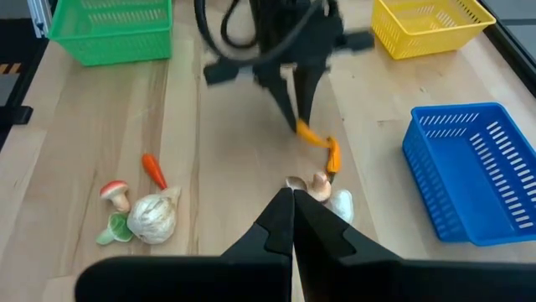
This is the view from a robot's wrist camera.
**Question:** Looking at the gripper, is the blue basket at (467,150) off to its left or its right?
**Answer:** Right

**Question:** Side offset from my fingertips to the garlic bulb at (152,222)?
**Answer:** Left 11.6 cm

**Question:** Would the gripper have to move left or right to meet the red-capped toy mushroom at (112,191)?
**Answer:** Left

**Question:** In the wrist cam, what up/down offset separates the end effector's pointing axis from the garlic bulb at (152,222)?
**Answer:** Down 8.9 cm

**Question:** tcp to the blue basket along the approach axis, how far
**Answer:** 22.6 cm

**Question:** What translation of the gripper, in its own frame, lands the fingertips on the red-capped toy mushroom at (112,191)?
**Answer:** Left 17.0 cm, down 7.8 cm, forward 14.6 cm

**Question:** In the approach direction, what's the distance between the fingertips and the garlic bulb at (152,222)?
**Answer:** 10.9 cm

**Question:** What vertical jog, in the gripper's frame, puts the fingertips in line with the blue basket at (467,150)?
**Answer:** Down 6.2 cm

